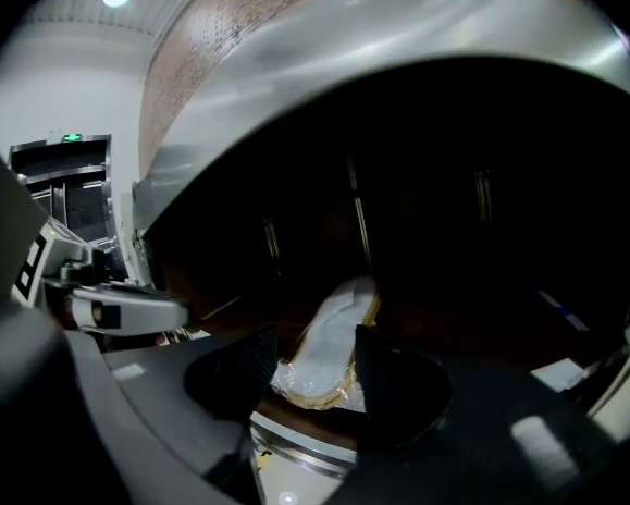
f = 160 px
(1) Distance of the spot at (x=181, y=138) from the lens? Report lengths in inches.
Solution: 3.9 in
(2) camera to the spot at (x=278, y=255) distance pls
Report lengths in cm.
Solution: 65.3 cm
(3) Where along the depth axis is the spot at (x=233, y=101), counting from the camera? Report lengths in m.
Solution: 0.073 m
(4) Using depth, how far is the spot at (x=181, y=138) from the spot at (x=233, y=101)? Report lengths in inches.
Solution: 2.7 in
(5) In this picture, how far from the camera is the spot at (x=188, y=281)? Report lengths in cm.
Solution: 36.2 cm
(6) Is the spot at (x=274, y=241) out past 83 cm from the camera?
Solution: no
